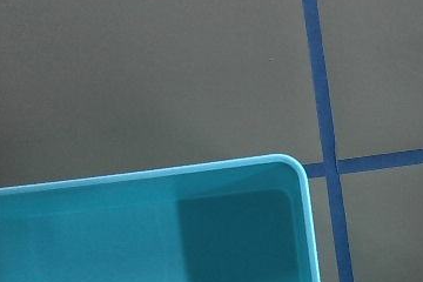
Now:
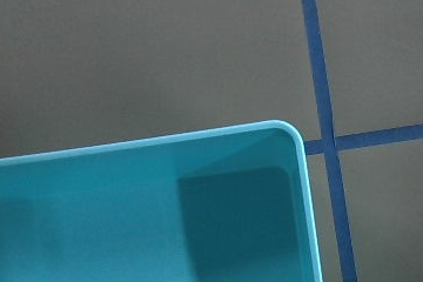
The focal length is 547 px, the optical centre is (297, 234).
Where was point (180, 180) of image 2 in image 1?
[180, 201]
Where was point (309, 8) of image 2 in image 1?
[313, 30]
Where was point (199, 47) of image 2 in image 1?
[201, 67]
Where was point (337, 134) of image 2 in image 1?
[339, 157]
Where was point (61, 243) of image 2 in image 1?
[59, 263]
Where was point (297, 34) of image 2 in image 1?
[301, 56]
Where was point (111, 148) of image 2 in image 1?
[111, 179]
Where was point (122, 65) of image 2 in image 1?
[123, 83]
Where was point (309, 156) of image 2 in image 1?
[311, 181]
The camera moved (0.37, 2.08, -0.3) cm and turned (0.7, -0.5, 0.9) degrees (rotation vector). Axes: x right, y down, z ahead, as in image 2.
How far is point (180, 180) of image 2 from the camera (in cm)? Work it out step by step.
In image 1: (180, 201)
Lens distortion: small
Without the rotation = (180, 201) rotated by (-0.7, 0.5, -0.9) degrees = (185, 210)
Shift in y = 210 - 180 = 30 px
Pixels from centre = 210 - 234 = -24 px
Depth = (focal length * move down - pixels from centre * move ahead) / shift = (547 * 2.08 - (-24) * (-0.3)) / 30 = (1137.76 - 7.2) / 30 = 1130.56 / 30 = 37.7 cm
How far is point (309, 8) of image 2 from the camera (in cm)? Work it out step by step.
In image 1: (313, 30)
Lens distortion: small
Without the rotation = (313, 30) rotated by (-0.7, 0.5, -0.9) degrees = (315, 37)
Shift in y = 37 - 8 = 29 px
Pixels from centre = 37 - 234 = -197 px
Depth = (focal length * move down - pixels from centre * move ahead) / shift = (547 * 2.08 - (-197) * (-0.3)) / 29 = (1137.76 - 59.1) / 29 = 1078.66 / 29 = 37.2 cm
